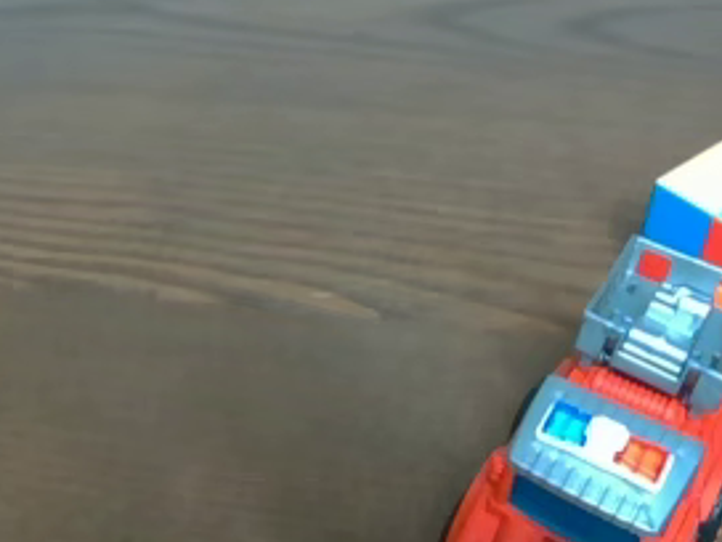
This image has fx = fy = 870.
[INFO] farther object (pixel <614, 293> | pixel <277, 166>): pixel <277, 166>
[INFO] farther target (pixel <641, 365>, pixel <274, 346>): pixel <274, 346>
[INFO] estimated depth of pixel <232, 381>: 31 cm
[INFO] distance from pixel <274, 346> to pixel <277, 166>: 11 cm
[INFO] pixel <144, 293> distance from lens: 34 cm
